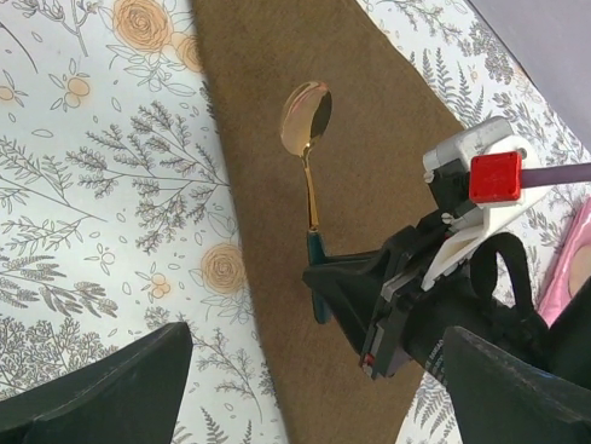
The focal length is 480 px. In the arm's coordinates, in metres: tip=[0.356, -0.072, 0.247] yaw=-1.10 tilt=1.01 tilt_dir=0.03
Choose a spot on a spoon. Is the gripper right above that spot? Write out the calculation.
Spoon: pixel (306, 115)
Spot straight below the gripper: (139, 303)
Error right in the image ≈ 0.066 m
Error up in the image ≈ 0.114 m
Image right, in the arm's axes = (cos(yaw), sin(yaw)) = (cos(-1.10), sin(-1.10)) = (0.454, -0.891)
Image up, in the arm's axes = (-sin(yaw), cos(yaw)) = (0.891, 0.454)
Move = error right × image right + error up × image up = 0.066 × (0.454, -0.891) + 0.114 × (0.891, 0.454) = (0.132, -0.007) m
New position = tip + move = (0.356, -0.072) + (0.132, -0.007) = (0.488, -0.079) m
Distance to move = √(0.132² + (-0.007)²) = 0.132 m
Lined up (within 0.02 m)? 0.132 ≥ 0.02, so no
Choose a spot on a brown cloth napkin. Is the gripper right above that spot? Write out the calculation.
Brown cloth napkin: pixel (271, 39)
Spot straight below the gripper: (139, 303)
Error right in the image ≈ 0.097 m
Error up in the image ≈ 0.211 m
Image right, in the arm's axes = (cos(yaw), sin(yaw)) = (cos(-1.10), sin(-1.10)) = (0.454, -0.891)
Image up, in the arm's axes = (-sin(yaw), cos(yaw)) = (0.891, 0.454)
Move = error right × image right + error up × image up = 0.097 × (0.454, -0.891) + 0.211 × (0.891, 0.454) = (0.232, 0.009) m
New position = tip + move = (0.356, -0.072) + (0.232, 0.009) = (0.588, -0.063) m
Distance to move = √(0.232² + 0.009²) = 0.232 m
Lined up (within 0.02 m)? 0.232 ≥ 0.02, so no
